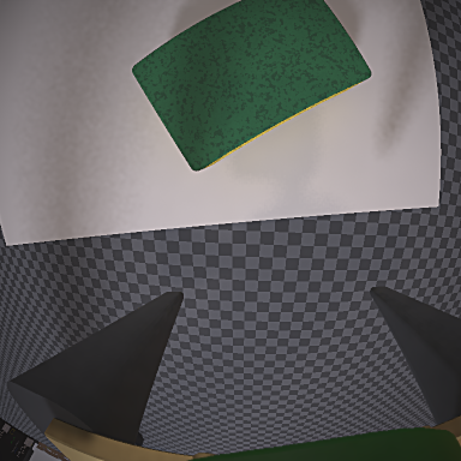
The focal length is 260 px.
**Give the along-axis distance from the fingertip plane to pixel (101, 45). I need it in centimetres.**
4.2 cm or so.

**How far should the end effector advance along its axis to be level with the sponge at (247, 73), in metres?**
About 0.008 m along the axis.

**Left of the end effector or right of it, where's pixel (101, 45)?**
Left, I think.

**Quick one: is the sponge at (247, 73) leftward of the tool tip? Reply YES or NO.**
YES

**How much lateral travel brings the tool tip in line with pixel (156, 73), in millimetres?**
About 55 mm left, I think.

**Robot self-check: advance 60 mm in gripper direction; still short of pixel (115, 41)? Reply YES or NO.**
NO

